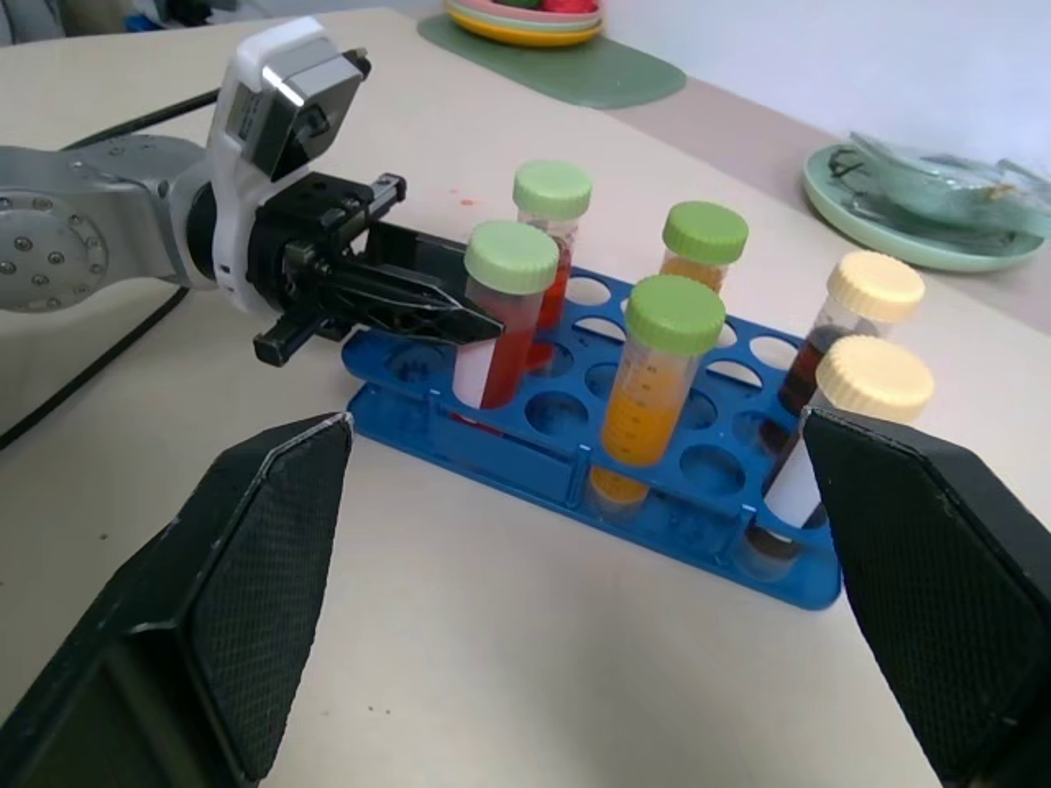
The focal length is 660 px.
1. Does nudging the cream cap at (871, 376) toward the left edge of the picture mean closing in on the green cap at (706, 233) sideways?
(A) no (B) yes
B
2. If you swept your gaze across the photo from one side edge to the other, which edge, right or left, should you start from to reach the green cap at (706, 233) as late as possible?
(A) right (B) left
B
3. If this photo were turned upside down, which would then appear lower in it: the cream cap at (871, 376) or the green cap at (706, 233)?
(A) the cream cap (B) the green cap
B
